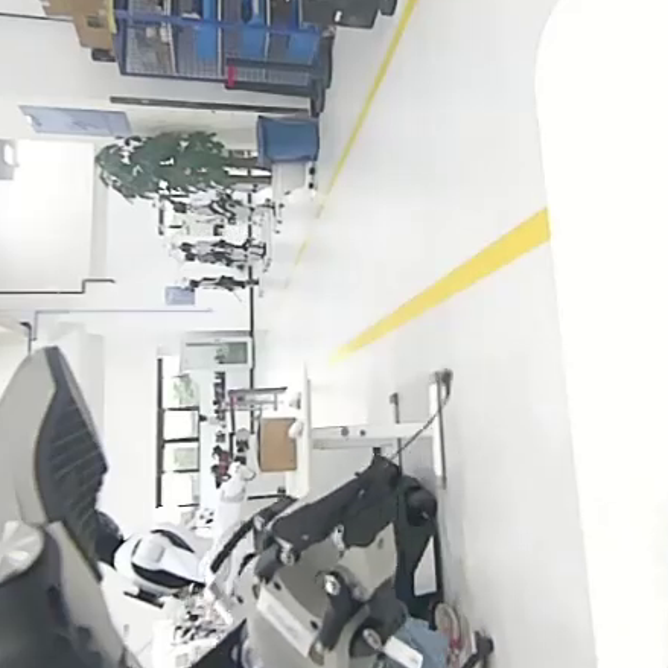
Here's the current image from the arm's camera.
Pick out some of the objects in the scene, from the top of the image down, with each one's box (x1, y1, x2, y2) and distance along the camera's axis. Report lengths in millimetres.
blue bin: [257, 117, 320, 163], 5555 mm
green potted plant: [96, 132, 248, 199], 5673 mm
cardboard box: [256, 417, 297, 473], 3026 mm

